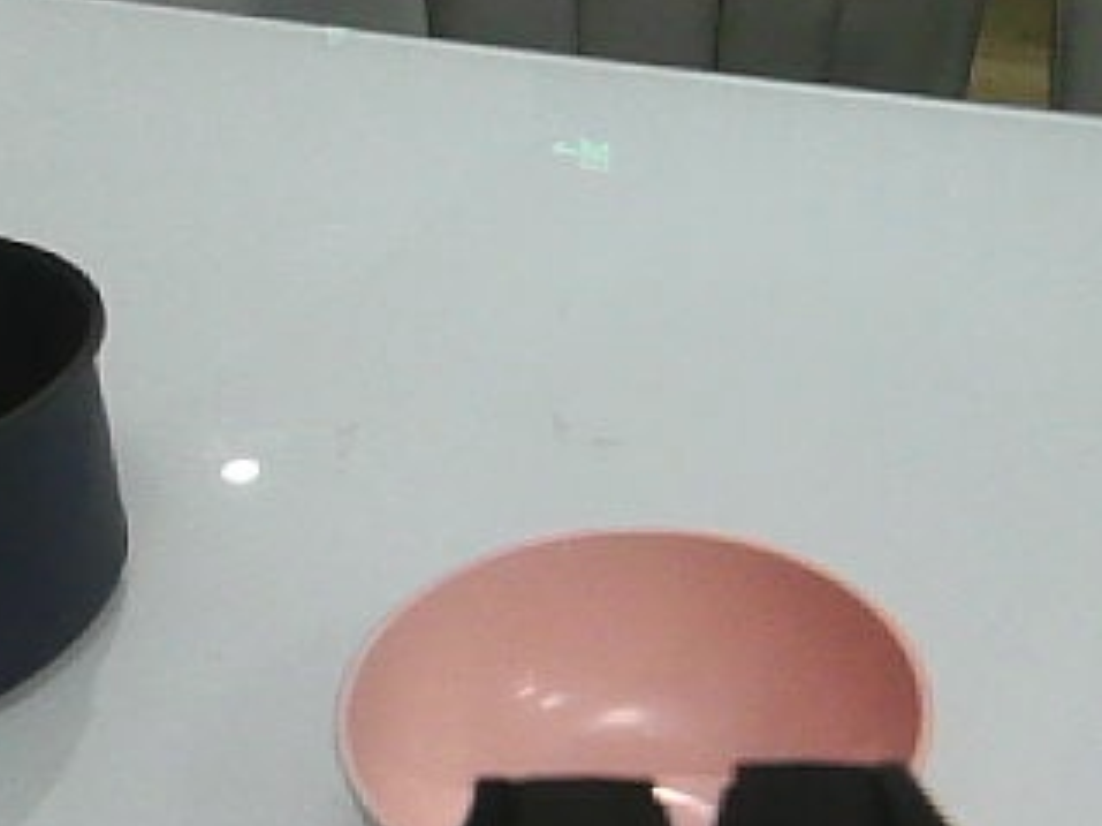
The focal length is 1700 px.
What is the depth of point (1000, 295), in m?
0.69
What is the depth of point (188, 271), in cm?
71.9
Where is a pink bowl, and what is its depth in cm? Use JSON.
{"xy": [633, 661], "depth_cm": 43.9}
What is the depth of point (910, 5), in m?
1.26
